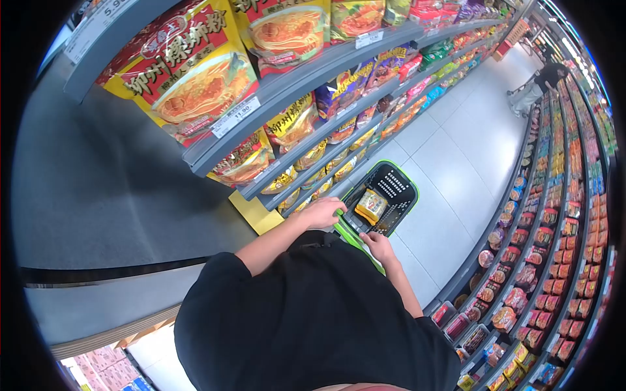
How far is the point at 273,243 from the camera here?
48.7 cm

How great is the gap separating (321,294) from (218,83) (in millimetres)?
364

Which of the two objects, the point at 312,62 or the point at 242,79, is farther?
the point at 312,62

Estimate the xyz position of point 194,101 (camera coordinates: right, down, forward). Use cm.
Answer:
(-19.4, -15.4, 24.3)

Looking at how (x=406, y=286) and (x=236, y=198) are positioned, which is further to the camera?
(x=236, y=198)

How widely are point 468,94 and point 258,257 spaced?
3.010m

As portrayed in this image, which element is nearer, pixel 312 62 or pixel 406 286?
pixel 312 62

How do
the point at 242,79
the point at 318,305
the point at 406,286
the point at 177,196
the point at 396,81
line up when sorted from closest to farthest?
the point at 318,305 < the point at 242,79 < the point at 406,286 < the point at 177,196 < the point at 396,81

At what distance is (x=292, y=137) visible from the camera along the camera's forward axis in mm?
545

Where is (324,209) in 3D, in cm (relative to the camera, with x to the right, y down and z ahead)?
(1.9, 3.1, 58.0)

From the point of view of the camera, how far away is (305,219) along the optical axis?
54.8cm

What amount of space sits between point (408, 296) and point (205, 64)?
27.57 inches

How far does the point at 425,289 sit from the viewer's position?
1492 millimetres

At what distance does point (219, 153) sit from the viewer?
35.1 cm

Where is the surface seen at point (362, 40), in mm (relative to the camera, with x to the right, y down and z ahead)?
(106, -375, 352)

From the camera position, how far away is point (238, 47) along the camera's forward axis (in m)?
0.236

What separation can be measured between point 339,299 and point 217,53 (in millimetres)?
410

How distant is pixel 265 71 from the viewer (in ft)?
1.145

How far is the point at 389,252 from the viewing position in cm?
60.9

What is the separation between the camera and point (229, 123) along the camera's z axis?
0.327 meters

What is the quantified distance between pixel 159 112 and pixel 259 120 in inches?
7.90

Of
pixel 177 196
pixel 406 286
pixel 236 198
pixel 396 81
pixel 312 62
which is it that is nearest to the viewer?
pixel 312 62

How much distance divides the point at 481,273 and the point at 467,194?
83.8 centimetres
